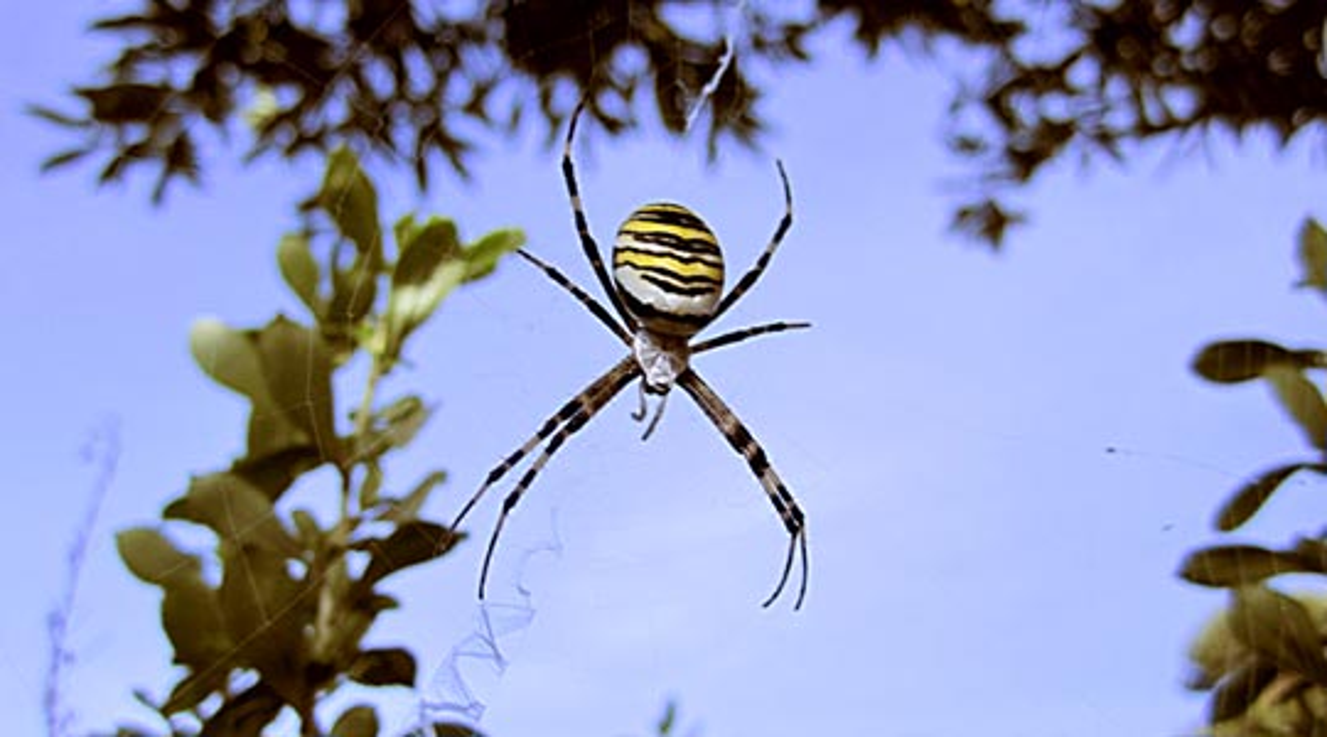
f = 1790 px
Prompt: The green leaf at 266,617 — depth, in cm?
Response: About 22cm from the camera.

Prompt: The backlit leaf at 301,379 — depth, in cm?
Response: About 24cm from the camera.

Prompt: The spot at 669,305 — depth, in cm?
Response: About 27cm from the camera.

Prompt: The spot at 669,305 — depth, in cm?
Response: About 27cm from the camera.

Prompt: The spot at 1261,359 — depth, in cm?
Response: About 27cm from the camera.

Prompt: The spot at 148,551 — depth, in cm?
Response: About 23cm from the camera.

